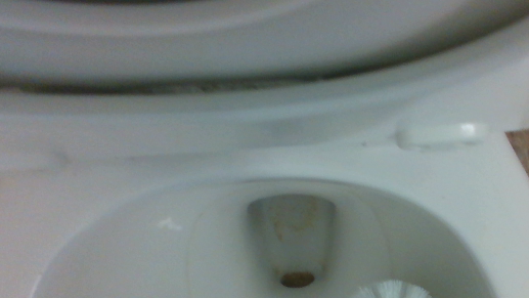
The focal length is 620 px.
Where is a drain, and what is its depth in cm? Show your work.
Location: (301, 279)
Opposite edges: (280, 279), (313, 279)
Size in pixels = 313 - 280 = 33 px
Actual size ~ 3.0 cm
Distance = focal length * actual size / size in pixels = 620 * 3.0 / 33 = 56.4 cm
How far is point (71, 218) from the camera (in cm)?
32.1
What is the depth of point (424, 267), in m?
0.410
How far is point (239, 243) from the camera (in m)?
0.538
